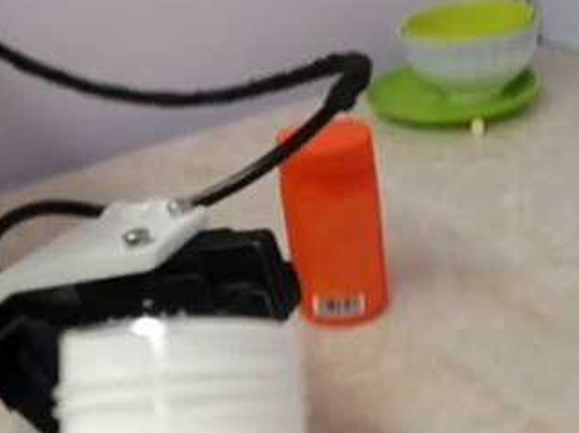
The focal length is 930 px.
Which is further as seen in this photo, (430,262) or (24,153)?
(24,153)

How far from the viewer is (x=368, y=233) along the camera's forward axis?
1.630 ft

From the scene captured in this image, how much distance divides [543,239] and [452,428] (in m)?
0.190

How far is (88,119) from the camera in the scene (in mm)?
823

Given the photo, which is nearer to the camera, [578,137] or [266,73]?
[578,137]

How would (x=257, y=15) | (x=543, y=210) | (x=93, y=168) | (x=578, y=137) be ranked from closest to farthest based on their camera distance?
(x=543, y=210) → (x=578, y=137) → (x=93, y=168) → (x=257, y=15)

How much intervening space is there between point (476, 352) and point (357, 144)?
0.405 feet

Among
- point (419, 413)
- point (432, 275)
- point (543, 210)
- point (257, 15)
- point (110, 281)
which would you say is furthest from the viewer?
point (257, 15)

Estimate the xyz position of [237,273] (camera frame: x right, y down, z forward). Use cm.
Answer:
(-1.2, 1.4, 21.9)

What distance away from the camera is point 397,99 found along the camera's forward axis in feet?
2.669

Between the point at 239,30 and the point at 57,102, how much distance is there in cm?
18.9

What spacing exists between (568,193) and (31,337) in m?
0.459

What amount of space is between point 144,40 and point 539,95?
0.355 meters

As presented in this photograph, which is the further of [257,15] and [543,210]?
[257,15]

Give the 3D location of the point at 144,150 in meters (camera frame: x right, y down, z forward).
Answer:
(-0.127, -0.058, 0.808)

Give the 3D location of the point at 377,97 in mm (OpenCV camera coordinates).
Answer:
(78, -105, 817)

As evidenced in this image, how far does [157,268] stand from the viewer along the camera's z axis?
219mm

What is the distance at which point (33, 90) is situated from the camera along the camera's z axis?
0.788 metres

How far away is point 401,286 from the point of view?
54.8cm

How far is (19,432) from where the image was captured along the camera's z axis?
45.9 cm

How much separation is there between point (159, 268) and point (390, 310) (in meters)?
0.323

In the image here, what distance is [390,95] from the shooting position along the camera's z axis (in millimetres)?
822

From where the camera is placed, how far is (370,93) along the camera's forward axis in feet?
2.710
